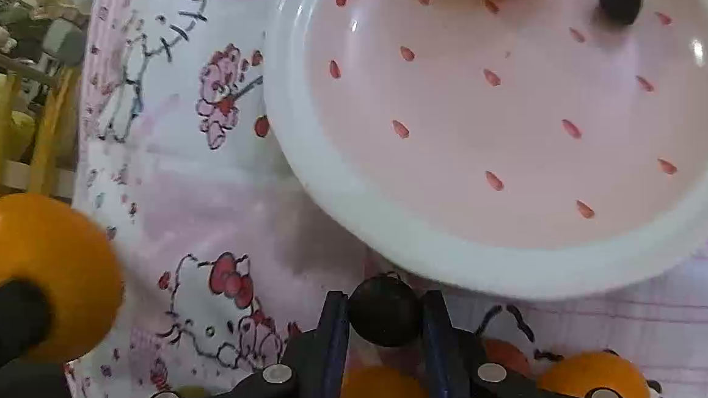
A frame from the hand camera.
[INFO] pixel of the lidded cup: Not in frame
[INFO] depth to the small dark round fruit at (385,312): 4.6 inches
